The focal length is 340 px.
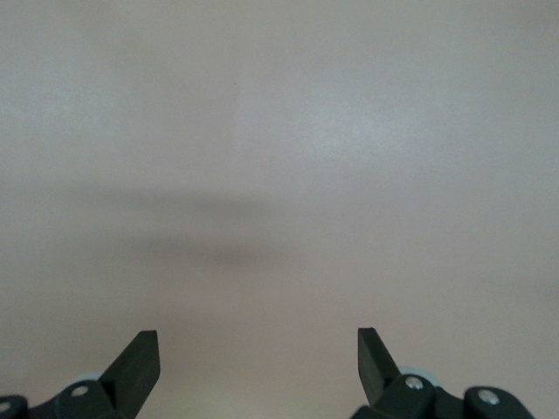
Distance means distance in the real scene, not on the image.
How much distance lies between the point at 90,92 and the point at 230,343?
1.638 ft

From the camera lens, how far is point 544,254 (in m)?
0.58

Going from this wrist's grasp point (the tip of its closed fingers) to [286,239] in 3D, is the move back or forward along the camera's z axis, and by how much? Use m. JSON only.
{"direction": "forward", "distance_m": 0.425}

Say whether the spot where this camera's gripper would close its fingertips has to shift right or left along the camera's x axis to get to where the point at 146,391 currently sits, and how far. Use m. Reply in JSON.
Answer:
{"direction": "left", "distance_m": 0.044}

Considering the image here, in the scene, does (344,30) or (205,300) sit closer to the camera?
(344,30)

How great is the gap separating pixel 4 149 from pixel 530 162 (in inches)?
35.16

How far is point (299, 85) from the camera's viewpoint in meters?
0.55

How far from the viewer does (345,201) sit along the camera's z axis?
1.888 feet

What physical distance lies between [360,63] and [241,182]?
10.80 inches

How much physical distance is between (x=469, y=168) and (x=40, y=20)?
0.74 meters

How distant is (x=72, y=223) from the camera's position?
595 millimetres

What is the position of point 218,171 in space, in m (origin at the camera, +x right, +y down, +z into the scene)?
(-0.107, -0.067, 0.575)

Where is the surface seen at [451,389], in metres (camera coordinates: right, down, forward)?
(0.315, 0.333, 0.623)

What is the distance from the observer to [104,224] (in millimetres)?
594

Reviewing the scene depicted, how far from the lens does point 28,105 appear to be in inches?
22.30

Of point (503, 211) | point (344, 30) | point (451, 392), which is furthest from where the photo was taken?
point (451, 392)

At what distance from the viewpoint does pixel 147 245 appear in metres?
0.60

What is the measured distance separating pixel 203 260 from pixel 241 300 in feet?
0.32

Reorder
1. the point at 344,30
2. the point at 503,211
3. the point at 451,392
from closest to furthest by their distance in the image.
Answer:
the point at 344,30 < the point at 503,211 < the point at 451,392

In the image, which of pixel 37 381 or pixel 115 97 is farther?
pixel 37 381

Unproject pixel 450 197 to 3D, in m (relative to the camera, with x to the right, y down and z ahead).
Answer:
(0.285, -0.022, 0.569)

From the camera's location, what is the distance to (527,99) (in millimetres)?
541

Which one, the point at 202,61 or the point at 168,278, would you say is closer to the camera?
the point at 202,61

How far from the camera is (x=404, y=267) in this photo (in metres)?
0.59

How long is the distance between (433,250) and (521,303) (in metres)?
0.19

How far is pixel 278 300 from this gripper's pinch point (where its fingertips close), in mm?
453

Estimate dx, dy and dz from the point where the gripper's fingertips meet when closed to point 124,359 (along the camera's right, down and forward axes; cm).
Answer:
(-4.7, -0.5, -4.1)
